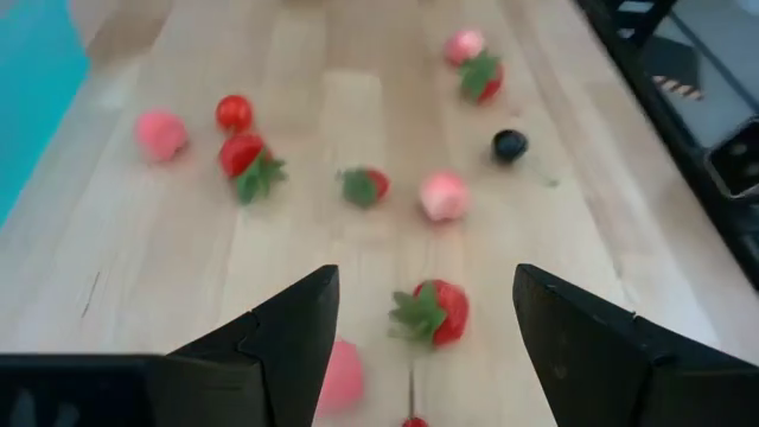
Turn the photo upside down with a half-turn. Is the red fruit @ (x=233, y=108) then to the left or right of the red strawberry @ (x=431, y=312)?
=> Right.
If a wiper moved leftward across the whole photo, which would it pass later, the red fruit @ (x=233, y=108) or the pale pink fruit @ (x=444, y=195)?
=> The red fruit.
